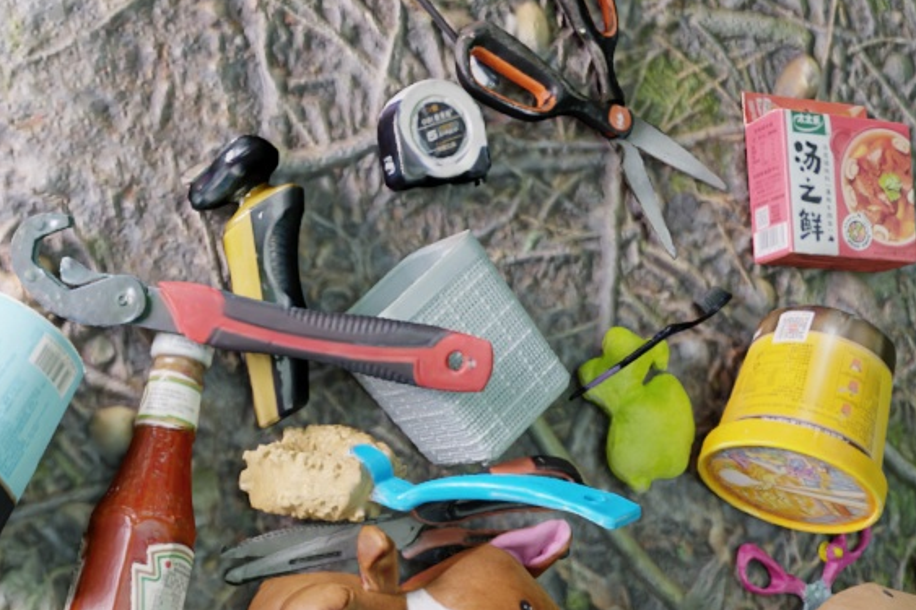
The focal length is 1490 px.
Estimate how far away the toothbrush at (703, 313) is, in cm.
95.8
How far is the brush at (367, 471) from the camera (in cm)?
79.0
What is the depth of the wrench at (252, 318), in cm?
81.5
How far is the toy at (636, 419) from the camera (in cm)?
96.6
